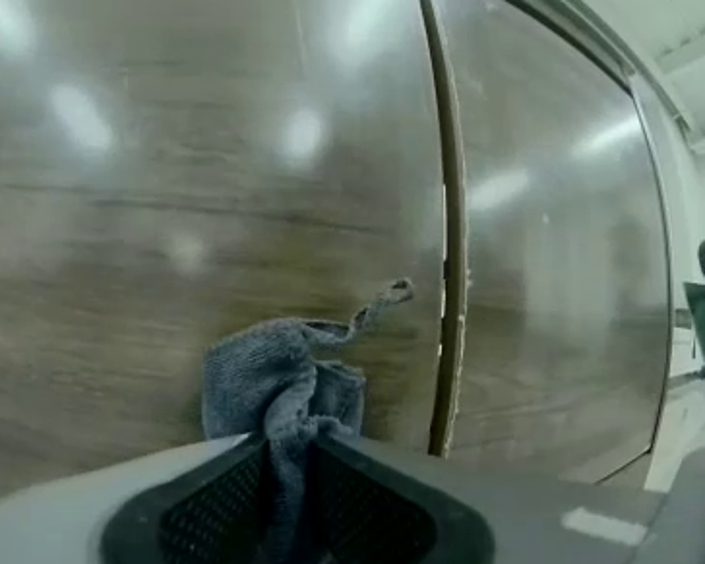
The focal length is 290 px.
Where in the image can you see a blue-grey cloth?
[285,398]

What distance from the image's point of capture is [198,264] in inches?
4.70

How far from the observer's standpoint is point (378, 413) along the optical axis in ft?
0.479

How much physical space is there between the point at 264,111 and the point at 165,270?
97mm

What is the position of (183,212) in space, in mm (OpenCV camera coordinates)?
(-77, -34, 118)

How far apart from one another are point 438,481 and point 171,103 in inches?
7.53

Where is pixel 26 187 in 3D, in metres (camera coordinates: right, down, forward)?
(-0.160, -0.052, 0.086)

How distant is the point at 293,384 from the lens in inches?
4.03

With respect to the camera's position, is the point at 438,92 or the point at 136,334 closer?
the point at 136,334

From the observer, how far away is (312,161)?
0.143m

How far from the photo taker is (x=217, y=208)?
12.4 centimetres

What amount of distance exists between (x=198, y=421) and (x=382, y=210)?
141 mm

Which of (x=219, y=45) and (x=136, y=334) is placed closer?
(x=136, y=334)

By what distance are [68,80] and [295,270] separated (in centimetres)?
17.2

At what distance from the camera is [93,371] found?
0.096m

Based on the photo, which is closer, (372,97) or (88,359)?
(88,359)

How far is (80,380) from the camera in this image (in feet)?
0.305

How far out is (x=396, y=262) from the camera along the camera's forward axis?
0.155m
